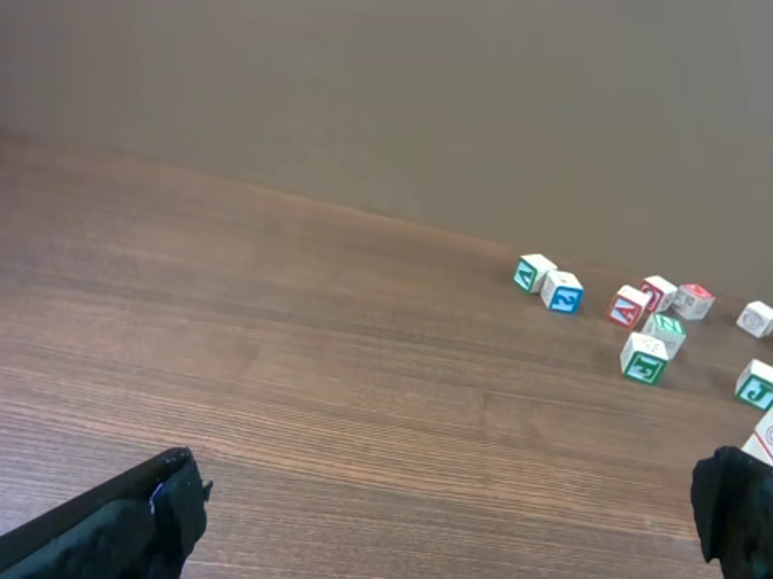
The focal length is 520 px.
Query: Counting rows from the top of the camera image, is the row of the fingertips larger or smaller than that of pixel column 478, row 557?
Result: The row number is smaller for the fingertips.
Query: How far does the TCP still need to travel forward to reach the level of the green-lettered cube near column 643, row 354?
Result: It's 307 mm.
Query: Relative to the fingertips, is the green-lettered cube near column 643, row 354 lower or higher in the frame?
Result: In the frame, the green-lettered cube near column 643, row 354 appears higher than the fingertips.
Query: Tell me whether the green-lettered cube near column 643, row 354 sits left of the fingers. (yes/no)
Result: No
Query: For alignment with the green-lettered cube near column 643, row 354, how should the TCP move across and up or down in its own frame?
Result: Go 157 mm right and 174 mm down.
